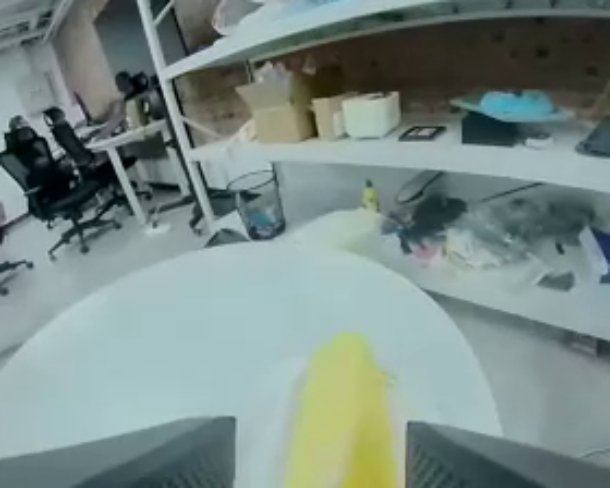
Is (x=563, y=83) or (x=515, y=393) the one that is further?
(x=563, y=83)

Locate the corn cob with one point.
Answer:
[345, 476]

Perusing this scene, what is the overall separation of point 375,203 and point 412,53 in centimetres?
66.6

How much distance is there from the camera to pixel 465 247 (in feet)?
3.26

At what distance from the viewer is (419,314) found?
0.26 metres

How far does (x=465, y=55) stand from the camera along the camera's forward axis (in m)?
1.09

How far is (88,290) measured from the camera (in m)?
1.78

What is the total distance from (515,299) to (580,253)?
0.34 m

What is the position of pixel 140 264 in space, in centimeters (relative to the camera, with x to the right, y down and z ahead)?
(-101.7, 12.1, 191.5)

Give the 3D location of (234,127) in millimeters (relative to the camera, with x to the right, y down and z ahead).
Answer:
(-495, -813, 2209)

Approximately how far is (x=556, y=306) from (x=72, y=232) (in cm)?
315.9

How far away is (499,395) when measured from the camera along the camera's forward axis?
0.75 m

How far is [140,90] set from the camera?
80.07 inches

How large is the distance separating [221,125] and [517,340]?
223.3 cm

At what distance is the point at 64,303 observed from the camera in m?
1.72

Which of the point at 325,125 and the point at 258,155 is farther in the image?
the point at 258,155

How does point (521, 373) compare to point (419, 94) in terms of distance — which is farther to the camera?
point (419, 94)

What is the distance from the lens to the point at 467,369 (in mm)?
201
